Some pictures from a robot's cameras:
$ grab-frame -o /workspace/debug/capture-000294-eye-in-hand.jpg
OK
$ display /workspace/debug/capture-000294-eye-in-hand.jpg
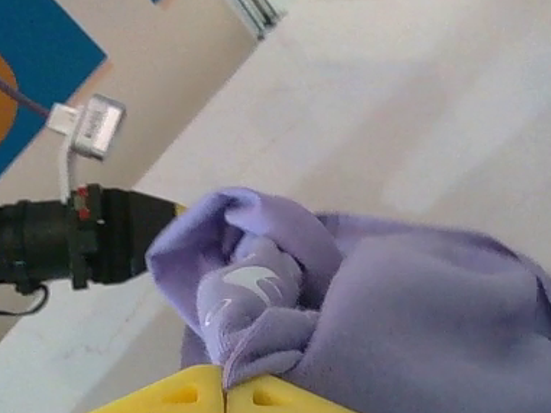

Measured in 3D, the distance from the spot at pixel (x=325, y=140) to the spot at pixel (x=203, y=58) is 38 cm.
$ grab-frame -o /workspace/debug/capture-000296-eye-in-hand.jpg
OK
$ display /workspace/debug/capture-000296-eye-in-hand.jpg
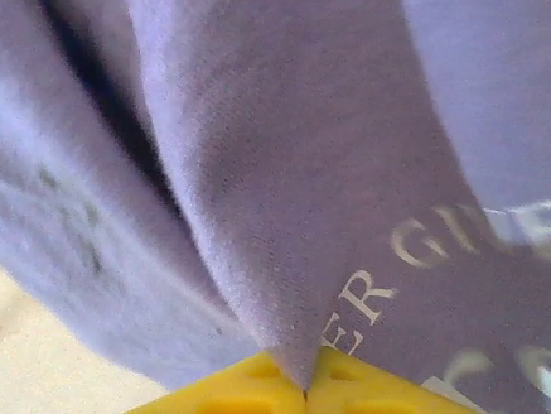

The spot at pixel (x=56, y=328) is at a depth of 29 cm.
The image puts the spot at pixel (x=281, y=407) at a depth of 7 cm.
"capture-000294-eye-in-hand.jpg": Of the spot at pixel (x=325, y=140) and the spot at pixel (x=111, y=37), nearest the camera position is the spot at pixel (x=325, y=140).
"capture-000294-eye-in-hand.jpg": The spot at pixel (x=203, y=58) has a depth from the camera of 90 cm.
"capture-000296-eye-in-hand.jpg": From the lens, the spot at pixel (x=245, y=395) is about 7 cm away.
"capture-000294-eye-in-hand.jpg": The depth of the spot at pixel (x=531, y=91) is 49 cm.
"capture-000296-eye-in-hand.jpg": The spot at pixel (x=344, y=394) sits 7 cm from the camera.
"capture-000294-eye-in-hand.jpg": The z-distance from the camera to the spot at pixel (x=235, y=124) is 73 cm.
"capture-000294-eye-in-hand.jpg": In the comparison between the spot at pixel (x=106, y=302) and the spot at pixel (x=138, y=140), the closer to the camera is the spot at pixel (x=106, y=302).
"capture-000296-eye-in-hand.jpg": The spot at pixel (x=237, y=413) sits 7 cm from the camera.
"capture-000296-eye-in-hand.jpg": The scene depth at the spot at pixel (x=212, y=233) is 8 cm.
